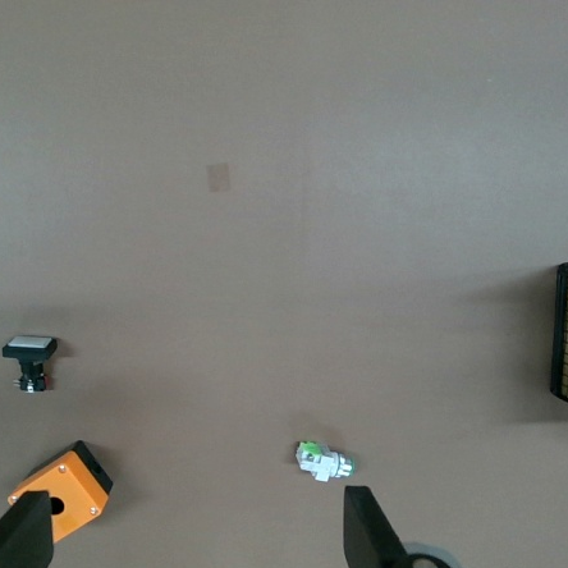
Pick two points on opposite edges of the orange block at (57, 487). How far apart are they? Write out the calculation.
Real span ≈ 7.7 cm
Edge pixels: (42, 466), (83, 524)
Apparent span = √((83 - 42)² + (524 - 466)²) = 71 px
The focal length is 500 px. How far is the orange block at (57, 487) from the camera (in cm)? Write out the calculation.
Depth = focal length × real span / apparent span = 500 × 7.7 / 71 = 54.2 cm
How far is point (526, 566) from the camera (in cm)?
62.6
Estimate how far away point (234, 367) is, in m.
0.58
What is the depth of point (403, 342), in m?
0.58
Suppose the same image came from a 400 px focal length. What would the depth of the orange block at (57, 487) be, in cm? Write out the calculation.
Depth = focal length × real span / apparent span = 400 × 7.7 / 71 = 43.4 cm
